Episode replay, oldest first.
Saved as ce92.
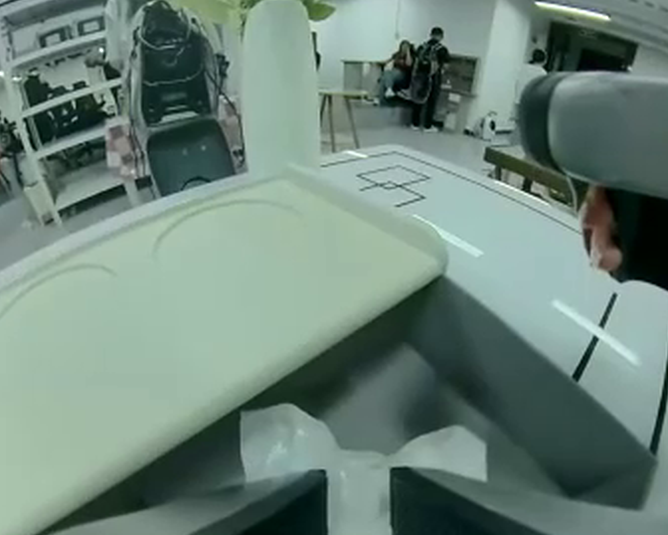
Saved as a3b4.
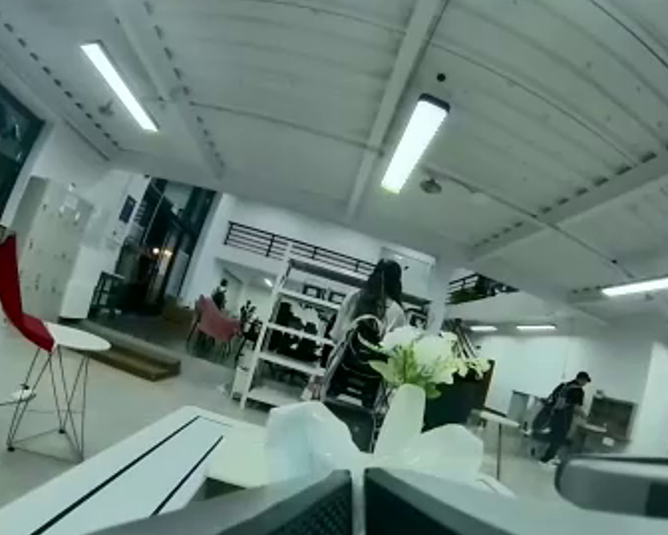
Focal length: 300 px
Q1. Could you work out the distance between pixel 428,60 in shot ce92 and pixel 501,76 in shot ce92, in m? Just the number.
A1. 1.12

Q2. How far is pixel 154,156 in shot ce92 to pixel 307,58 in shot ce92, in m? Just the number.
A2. 1.22

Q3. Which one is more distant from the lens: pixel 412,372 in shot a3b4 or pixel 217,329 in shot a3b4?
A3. pixel 217,329 in shot a3b4

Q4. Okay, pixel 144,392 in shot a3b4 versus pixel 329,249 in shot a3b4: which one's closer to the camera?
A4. pixel 144,392 in shot a3b4

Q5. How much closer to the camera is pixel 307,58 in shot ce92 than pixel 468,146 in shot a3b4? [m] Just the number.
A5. 2.03

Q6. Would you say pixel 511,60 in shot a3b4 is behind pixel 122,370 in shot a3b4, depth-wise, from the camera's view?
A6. no

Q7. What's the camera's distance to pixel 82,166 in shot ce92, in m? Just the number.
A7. 2.76

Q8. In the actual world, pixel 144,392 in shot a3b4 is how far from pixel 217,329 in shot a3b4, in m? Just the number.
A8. 1.90

